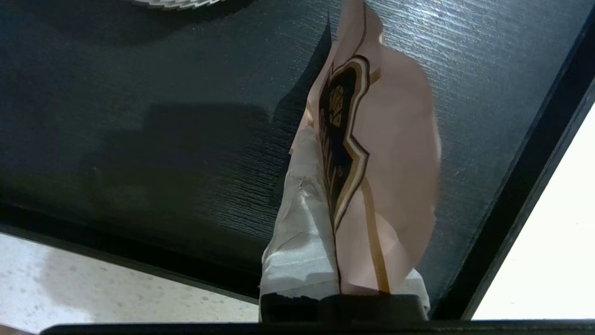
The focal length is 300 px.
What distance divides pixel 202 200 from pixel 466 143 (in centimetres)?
11.0

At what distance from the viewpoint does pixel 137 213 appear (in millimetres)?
130

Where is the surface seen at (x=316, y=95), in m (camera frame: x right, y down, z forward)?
(0.007, -0.027, 0.111)

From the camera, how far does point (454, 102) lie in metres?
0.112

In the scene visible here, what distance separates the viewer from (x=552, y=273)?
140mm

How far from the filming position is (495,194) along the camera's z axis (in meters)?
0.123

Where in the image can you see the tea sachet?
(386, 185)

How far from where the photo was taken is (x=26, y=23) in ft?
0.355

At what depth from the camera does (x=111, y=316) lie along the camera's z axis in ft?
0.510

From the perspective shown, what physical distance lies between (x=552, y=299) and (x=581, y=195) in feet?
0.179

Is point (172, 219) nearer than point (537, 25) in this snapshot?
No

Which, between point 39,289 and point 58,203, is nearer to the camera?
point 58,203

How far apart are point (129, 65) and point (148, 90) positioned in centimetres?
1.1

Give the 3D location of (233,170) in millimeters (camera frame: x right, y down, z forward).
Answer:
(-27, 1, 123)

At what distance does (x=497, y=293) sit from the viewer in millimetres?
144

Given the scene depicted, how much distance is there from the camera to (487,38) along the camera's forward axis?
0.346 feet

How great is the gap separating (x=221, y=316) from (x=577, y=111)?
0.575 feet
